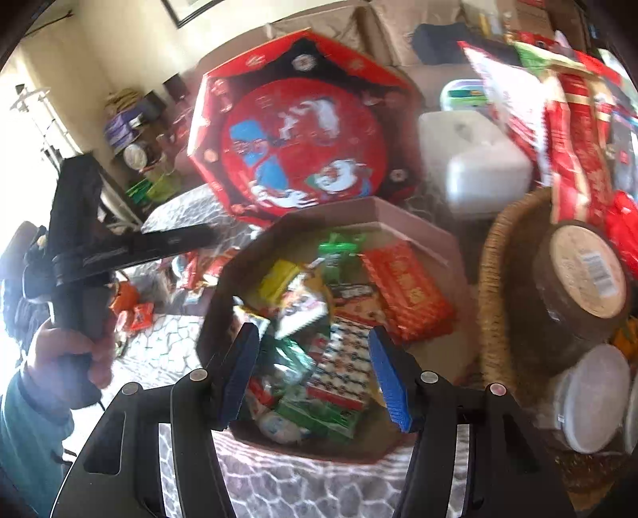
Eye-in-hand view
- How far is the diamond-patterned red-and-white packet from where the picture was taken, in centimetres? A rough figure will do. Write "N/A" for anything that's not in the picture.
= 17
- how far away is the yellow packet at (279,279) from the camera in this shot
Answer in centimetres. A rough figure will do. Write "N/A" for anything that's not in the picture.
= 28
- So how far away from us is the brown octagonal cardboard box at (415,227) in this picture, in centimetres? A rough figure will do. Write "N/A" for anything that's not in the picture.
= 24
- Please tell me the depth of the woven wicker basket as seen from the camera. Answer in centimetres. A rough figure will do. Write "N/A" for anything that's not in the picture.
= 15
